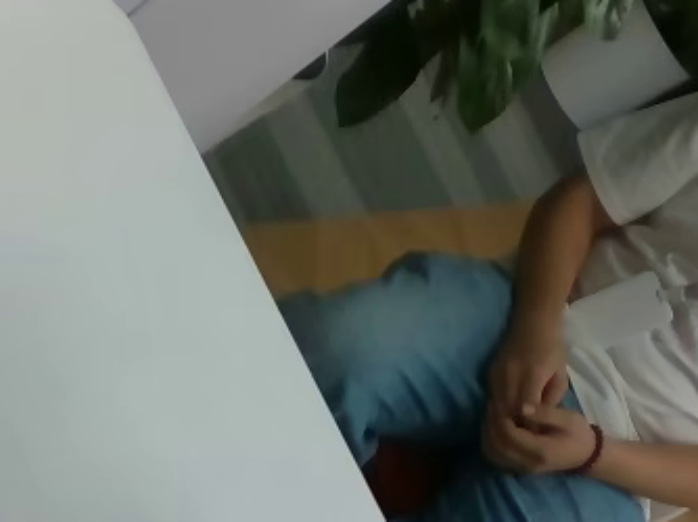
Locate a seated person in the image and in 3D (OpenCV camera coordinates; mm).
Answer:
(688, 366), at (345, 108, 1297)

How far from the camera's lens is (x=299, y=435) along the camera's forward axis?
677mm

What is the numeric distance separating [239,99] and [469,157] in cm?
186.1

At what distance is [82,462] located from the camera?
53.1 centimetres

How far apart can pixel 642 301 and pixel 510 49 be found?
1.282 ft

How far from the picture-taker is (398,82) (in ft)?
5.36

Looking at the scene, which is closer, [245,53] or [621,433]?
[245,53]

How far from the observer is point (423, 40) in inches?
63.62

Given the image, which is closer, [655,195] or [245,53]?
[245,53]

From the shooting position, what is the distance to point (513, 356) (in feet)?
4.23

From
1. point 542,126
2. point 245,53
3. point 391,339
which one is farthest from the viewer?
point 542,126

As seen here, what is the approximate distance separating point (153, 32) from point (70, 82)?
0.18m

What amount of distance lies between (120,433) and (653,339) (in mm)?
863

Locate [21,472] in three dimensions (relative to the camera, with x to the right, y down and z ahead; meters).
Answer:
(-0.130, 0.085, 0.500)

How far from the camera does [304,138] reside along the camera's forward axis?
2236 mm

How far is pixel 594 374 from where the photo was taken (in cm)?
133.3

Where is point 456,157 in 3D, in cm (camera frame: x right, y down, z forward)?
(23.4, -22.4, 279.1)

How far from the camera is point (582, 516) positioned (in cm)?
129.3
